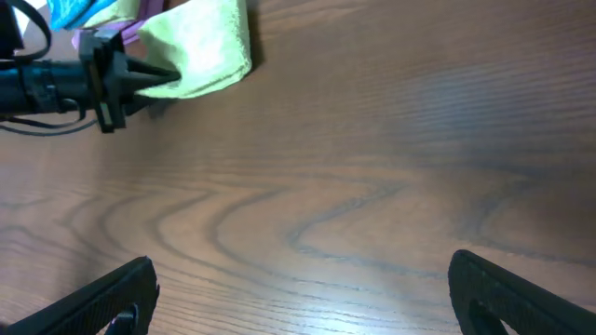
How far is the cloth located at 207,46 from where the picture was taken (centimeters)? Roughly 35.3 cm
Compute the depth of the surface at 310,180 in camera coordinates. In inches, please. Roughly 10.7 in
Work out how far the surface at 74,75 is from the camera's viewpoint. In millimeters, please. Roughly 315 mm
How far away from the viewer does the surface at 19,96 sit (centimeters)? Roughly 30.1 cm
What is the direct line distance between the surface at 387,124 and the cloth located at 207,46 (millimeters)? Roughly 233 mm
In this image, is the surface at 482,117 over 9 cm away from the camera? Yes
